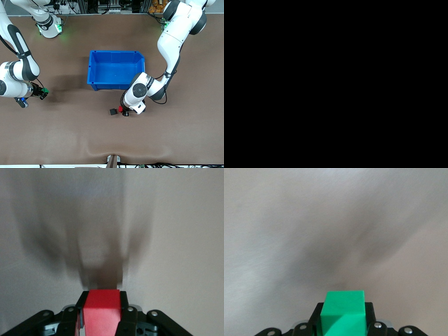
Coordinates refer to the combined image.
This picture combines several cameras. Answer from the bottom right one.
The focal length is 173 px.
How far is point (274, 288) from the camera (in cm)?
22.3
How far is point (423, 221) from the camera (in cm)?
21.2
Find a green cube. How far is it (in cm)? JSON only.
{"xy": [343, 320], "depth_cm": 13.1}
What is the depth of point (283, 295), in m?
0.227
